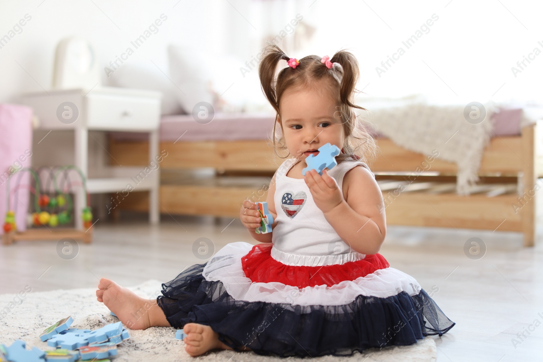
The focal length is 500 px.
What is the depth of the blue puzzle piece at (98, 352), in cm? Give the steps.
Opposite edges: (79, 353), (116, 351)
True span ≈ 5.7 cm
Span in the image = √((116 - 79)² + (353 - 351)²) = 37 px
Distance = focal length · true span / span in the image = 500 · 5.7 / 37 = 77.0 cm
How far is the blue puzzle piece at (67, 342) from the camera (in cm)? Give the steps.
Opposite edges: (47, 342), (88, 341)
True span ≈ 6.5 cm
Span in the image = √((88 - 47)² + (342 - 341)²) = 41 px
Distance = focal length · true span / span in the image = 500 · 6.5 / 41 = 79.3 cm
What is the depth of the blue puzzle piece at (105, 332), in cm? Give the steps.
Opposite edges: (87, 340), (123, 326)
True span ≈ 6.2 cm
Span in the image = √((123 - 87)² + (340 - 326)²) = 39 px
Distance = focal length · true span / span in the image = 500 · 6.2 / 39 = 79.5 cm
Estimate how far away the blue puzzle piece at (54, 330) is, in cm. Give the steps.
Opposite edges: (39, 338), (73, 319)
True span ≈ 6.5 cm
Span in the image = √((73 - 39)² + (338 - 319)²) = 39 px
Distance = focal length · true span / span in the image = 500 · 6.5 / 39 = 83.3 cm
